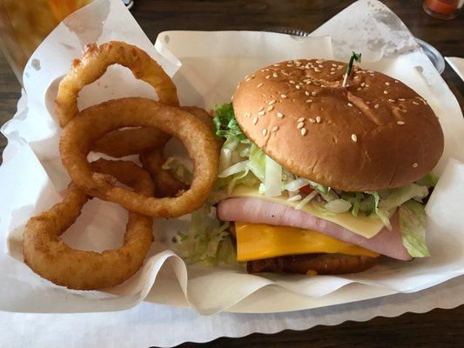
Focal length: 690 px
lens-to-ham slice located at (312, 222) distance	36.3 cm.
depth at the onion ring located at (143, 118)	38.6 cm.
the swiss cheese slice located at (315, 210) camera depth	36.2 cm.
depth of the top bun located at (339, 123)	34.9 cm.
